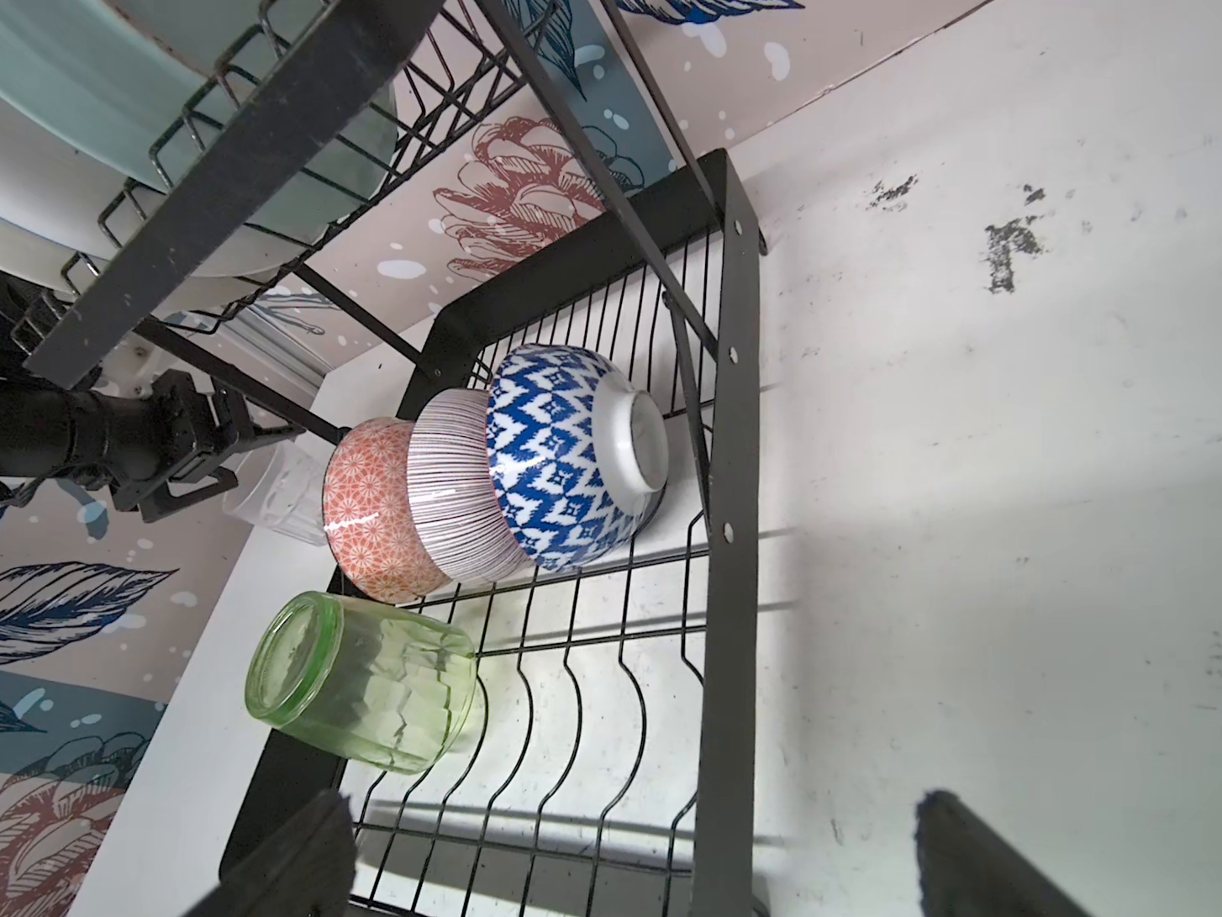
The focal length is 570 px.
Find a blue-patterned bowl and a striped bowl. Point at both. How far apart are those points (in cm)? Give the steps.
Blue-patterned bowl: pixel (573, 429), depth: about 25.7 cm
Striped bowl: pixel (466, 537), depth: about 30.1 cm
Difference in the image plane: about 7.9 cm
Depth difference = 30.1 - 25.7 = 4.4 cm
Total distance = sqrt(difference in the image plane^2 + depth difference^2) = sqrt(7.9^2 + 4.4^2) = 9.0 cm
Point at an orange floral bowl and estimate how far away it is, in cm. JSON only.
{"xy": [371, 534], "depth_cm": 32.8}
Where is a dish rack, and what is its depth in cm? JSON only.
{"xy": [556, 859], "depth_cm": 26.0}
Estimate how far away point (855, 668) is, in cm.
23.9
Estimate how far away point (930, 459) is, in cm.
26.2
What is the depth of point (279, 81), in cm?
14.5
